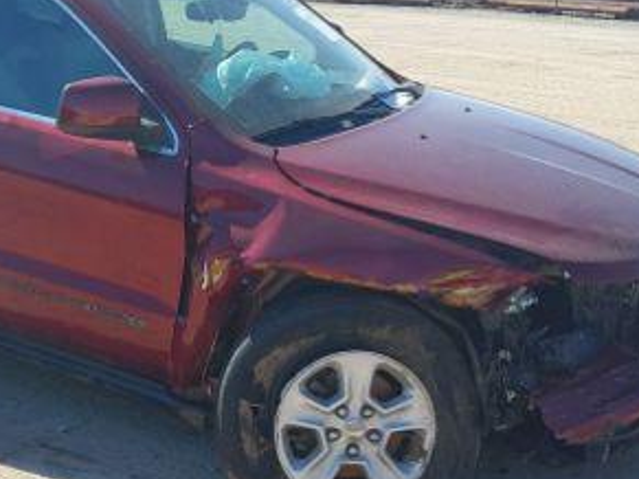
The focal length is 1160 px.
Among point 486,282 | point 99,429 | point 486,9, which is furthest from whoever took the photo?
point 486,9

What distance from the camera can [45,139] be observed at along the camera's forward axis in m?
4.12

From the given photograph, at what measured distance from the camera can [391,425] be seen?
3.78m

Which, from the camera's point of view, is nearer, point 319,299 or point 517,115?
point 319,299

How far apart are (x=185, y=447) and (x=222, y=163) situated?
1169mm

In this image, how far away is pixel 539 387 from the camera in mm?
3825

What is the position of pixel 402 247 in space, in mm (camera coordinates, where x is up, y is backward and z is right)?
(-24, -3706, 258)

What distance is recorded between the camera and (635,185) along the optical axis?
4441 mm

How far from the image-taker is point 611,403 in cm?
381

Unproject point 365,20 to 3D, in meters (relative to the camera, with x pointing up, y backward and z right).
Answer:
(4.98, -26.78, 1.03)

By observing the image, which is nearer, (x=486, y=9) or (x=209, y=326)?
(x=209, y=326)

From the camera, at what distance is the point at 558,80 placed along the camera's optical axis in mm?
15591

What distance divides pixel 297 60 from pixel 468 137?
783 millimetres

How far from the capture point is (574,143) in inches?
189

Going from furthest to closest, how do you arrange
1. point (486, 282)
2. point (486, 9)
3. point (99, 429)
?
point (486, 9)
point (99, 429)
point (486, 282)

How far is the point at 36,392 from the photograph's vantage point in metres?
4.75

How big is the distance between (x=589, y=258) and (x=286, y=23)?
1.88 metres

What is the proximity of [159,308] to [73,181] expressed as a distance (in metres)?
0.55

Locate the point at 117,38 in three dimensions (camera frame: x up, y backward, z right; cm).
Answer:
(72, -413, -72)

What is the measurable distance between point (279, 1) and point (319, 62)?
52 cm

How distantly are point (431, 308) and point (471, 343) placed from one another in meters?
0.16

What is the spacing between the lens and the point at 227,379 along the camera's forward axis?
383 centimetres
